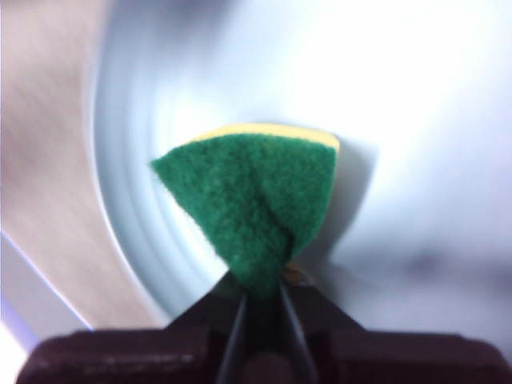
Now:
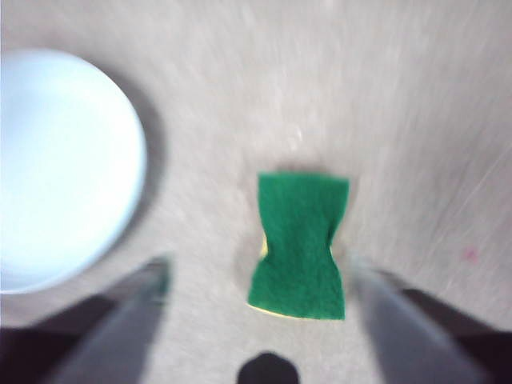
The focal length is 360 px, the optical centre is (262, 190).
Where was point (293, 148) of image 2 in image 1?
out of view
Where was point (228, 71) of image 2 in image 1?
out of view
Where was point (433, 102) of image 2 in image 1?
out of view
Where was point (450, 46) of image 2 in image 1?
out of view
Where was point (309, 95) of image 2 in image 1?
out of view
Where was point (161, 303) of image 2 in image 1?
moved
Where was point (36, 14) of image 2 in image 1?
out of view
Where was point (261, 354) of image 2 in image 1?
out of view
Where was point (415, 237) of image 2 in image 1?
out of view
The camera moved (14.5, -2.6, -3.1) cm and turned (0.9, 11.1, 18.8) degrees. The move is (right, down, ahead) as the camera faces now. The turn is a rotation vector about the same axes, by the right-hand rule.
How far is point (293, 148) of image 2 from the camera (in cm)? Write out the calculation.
In image 1: out of view, so can't triangulate
Estimated depth ≈ 29.8 cm
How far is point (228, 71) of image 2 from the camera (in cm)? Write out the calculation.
In image 1: out of view, so can't triangulate
Estimated depth ≈ 31.8 cm
